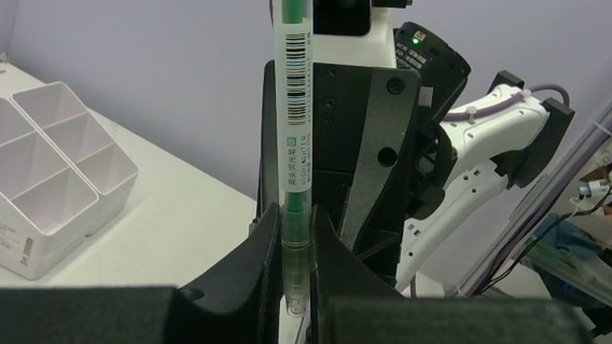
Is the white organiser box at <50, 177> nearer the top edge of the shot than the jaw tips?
Yes
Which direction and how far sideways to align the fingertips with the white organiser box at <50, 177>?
Left by 0.295 metres
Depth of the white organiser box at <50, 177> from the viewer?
0.475 metres
